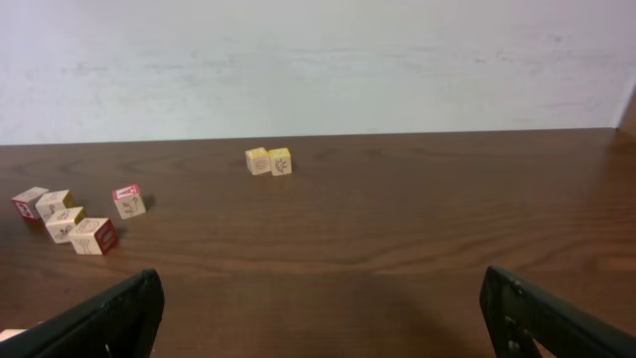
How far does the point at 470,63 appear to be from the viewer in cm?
54.5

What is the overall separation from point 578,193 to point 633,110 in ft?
0.980

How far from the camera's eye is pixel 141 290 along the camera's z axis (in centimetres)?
8.8

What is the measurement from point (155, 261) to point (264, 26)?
0.384 metres

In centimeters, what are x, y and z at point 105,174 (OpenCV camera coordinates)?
(-33.6, -0.5, 51.4)

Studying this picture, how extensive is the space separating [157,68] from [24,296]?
1.277ft

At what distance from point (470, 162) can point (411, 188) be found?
13.2cm

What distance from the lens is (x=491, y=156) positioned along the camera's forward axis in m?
0.522

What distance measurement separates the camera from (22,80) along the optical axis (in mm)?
571

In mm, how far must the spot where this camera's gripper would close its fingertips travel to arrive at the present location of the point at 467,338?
224

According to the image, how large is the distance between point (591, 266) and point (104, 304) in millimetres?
407

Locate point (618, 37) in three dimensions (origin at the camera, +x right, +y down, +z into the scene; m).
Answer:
(0.497, -0.230, 0.525)

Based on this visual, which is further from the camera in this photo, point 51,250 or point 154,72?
point 154,72

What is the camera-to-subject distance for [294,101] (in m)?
0.578

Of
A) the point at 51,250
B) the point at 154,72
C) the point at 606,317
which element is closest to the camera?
the point at 606,317

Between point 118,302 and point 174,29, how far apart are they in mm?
548

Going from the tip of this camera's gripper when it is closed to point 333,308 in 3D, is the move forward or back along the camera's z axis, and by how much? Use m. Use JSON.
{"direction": "forward", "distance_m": 0.191}

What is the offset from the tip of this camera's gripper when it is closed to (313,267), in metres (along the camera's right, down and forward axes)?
(-0.001, 0.056, 0.235)

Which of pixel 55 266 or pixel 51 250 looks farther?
pixel 51 250

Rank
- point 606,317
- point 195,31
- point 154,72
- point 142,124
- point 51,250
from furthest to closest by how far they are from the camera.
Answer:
1. point 142,124
2. point 154,72
3. point 195,31
4. point 51,250
5. point 606,317

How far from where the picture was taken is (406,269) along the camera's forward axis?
0.321 meters

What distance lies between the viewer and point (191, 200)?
44.3 cm

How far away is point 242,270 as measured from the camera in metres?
0.329

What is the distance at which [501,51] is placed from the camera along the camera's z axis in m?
0.535

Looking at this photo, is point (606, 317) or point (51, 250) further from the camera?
point (51, 250)

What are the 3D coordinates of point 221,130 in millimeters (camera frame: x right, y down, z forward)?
(-178, -89, 610)

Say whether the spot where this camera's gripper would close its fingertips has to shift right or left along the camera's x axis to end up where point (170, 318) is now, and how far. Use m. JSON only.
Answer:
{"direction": "left", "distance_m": 0.127}
